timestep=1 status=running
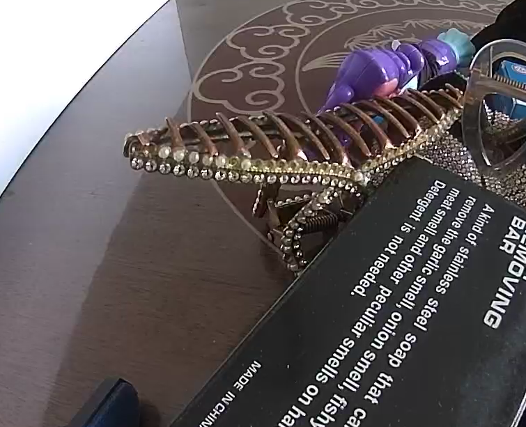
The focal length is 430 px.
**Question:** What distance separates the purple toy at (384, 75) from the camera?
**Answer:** 0.120 metres

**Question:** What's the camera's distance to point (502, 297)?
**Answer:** 0.084 metres

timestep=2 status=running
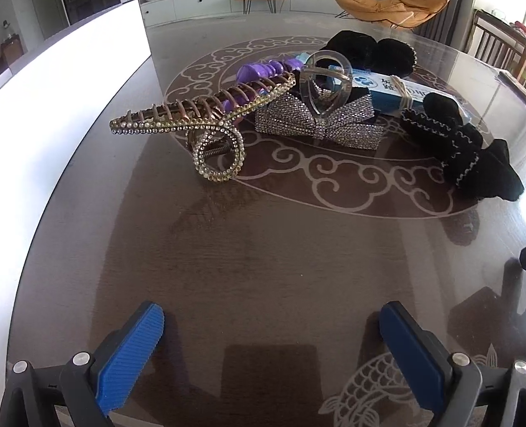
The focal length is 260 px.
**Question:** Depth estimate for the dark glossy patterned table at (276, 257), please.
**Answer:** 0.125 metres

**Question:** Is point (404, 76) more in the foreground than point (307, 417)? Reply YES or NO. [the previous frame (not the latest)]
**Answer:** NO

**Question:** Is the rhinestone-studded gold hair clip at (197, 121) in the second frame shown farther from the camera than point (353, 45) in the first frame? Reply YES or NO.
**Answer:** NO

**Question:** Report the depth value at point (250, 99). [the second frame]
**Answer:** 0.127 metres

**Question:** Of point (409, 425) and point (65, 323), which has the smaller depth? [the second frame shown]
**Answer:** point (409, 425)

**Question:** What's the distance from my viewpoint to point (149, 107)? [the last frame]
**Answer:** 0.210 metres

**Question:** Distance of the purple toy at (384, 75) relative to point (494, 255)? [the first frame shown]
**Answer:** 0.062 metres

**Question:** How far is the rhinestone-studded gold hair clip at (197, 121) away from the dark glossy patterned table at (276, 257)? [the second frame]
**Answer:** 0.078 metres

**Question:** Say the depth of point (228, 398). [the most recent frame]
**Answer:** 0.088 metres

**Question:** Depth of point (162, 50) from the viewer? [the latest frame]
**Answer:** 0.314 metres

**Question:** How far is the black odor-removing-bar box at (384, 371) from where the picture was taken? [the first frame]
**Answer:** 0.077 metres

